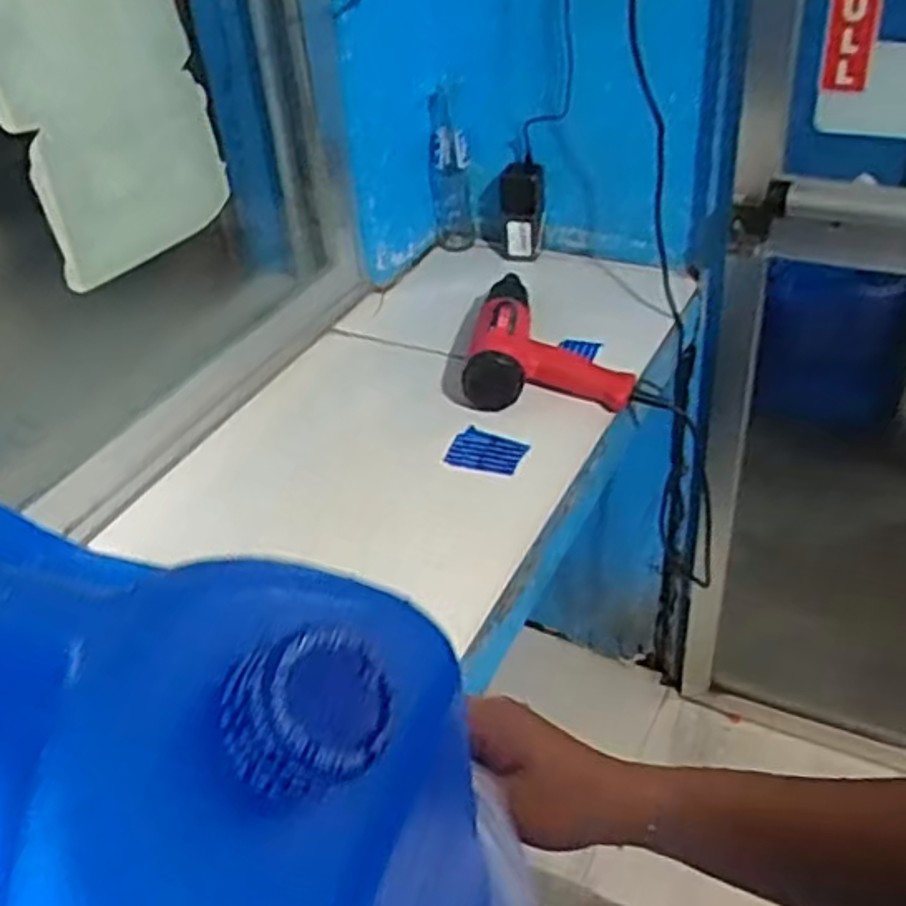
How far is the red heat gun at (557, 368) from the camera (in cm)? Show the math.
Edge pixels: (460, 379), (637, 378)
Physical size ≈ 21.4 cm
Size in pixels = √((637 − 460)² + (379 − 378)²) = 177 px
Focal length ≈ 930 px
Depth = focal length × physical size / size in pixels = 930 × 21.4 / 177 = 112.4 cm
